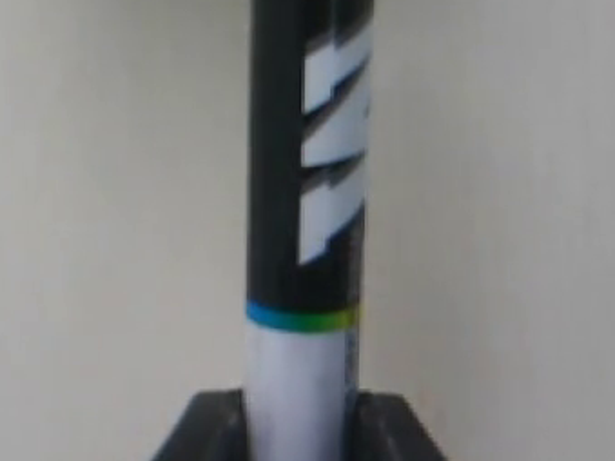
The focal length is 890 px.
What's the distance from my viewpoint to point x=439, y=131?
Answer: Approx. 14.7 cm
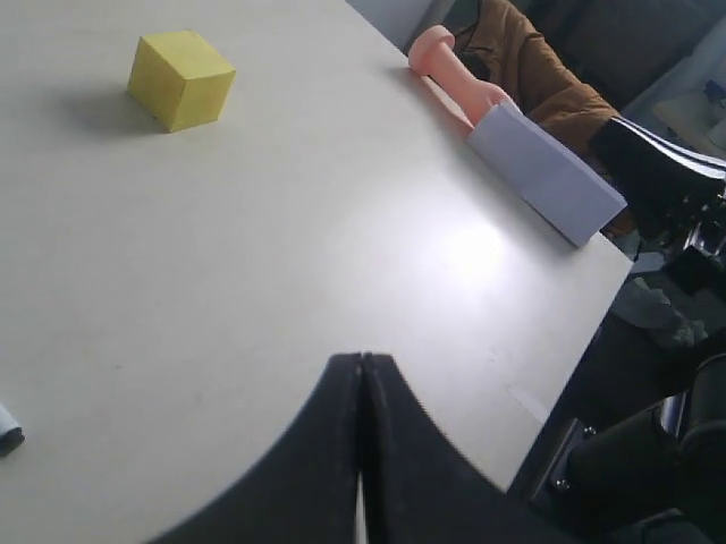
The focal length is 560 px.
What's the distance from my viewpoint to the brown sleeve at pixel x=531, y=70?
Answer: Approx. 110.7 cm
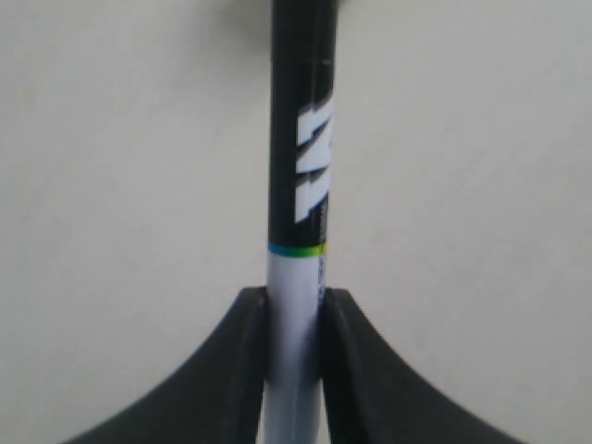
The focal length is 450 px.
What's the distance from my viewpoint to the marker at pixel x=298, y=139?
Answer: Approx. 9.2 cm
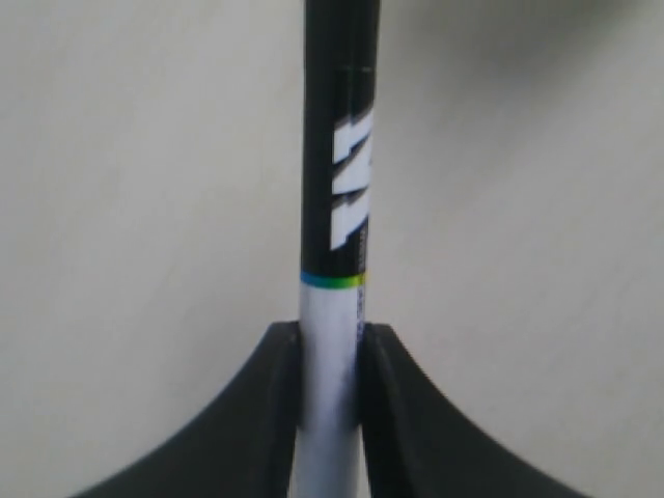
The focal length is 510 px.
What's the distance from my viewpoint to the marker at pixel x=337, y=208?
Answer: Approx. 9.4 cm
